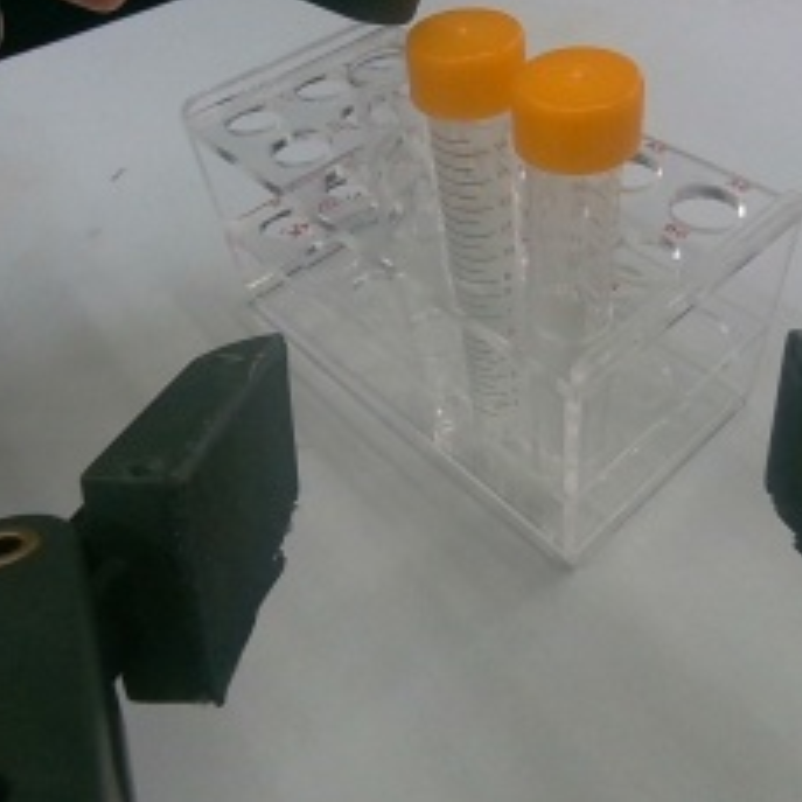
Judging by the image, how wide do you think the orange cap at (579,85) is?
0.8 inches
